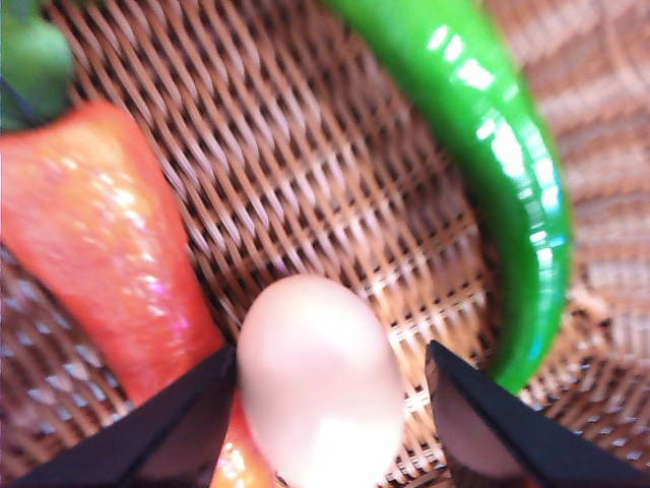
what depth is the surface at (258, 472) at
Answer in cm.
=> Seen from the camera, the surface at (258, 472) lies at a depth of 13 centimetres.
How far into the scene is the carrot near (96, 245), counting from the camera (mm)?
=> From where the picture was taken, the carrot near (96, 245) is about 111 millimetres away.
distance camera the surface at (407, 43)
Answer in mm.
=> From the lens, the surface at (407, 43) is about 113 millimetres away.
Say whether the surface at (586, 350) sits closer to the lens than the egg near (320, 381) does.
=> no
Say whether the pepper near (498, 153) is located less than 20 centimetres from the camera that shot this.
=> yes
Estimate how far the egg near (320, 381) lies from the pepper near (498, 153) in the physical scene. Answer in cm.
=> The pepper near (498, 153) and the egg near (320, 381) sit about 7 centimetres from each other.
